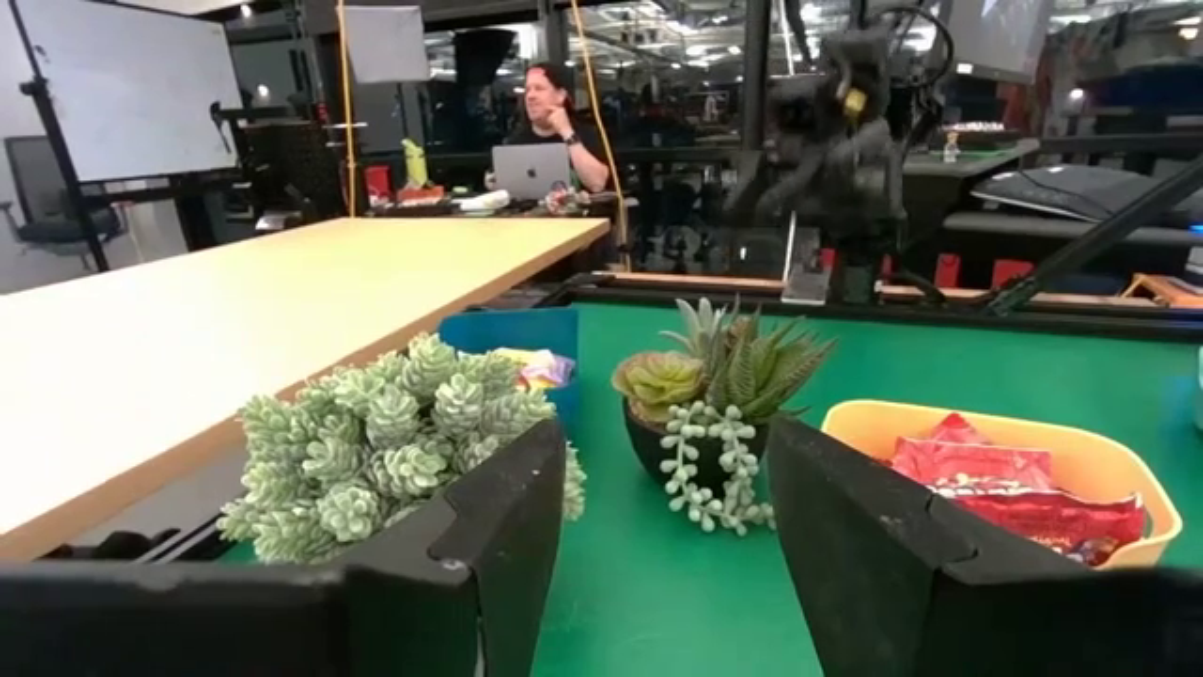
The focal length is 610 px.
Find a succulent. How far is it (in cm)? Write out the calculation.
Location: (658, 377)
Opposite edges: (630, 402), (687, 355)
Apparent size = sqrt((687 - 630)^2 + (402 - 355)^2) = 74 px
Actual size ≈ 5.0 cm
Distance = focal length * actual size / apparent size = 610 * 5.0 / 74 = 41.2 cm
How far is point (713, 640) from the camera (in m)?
0.290
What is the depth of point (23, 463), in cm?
43.8
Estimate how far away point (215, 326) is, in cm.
73.5
